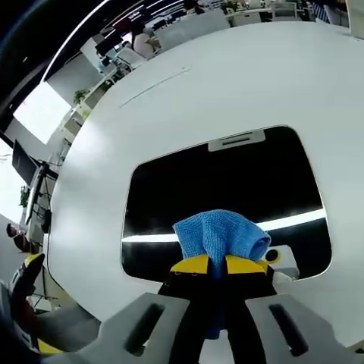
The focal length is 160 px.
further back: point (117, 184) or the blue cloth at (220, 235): point (117, 184)
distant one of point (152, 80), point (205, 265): point (152, 80)
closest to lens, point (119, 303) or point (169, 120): point (119, 303)
